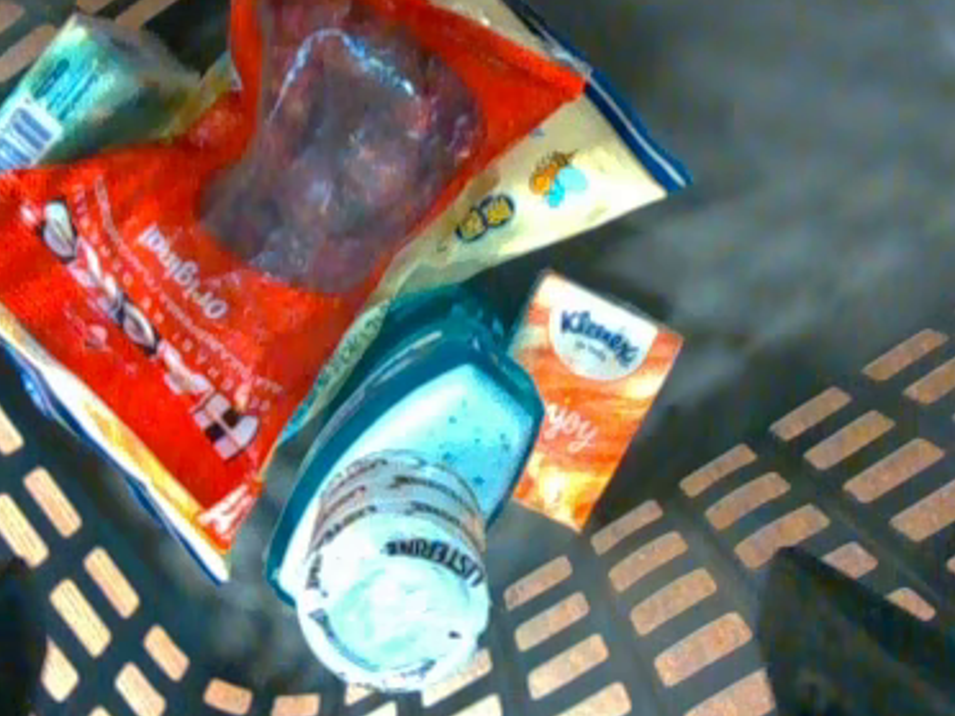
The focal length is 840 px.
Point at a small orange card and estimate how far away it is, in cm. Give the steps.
Location: (596, 355)
Edges: (518, 499), (616, 304)
Size in the image = sqrt((616 - 518)^2 + (499 - 304)^2) = 218 px
Physical size ≈ 7.2 cm
Distance = focal length * physical size / size in the image = 840 * 7.2 / 218 = 27.7 cm
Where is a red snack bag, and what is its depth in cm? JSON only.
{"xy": [180, 255], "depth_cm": 21.2}
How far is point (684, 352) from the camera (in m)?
0.300
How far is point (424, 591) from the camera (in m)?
0.133
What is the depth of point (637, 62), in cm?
28.7
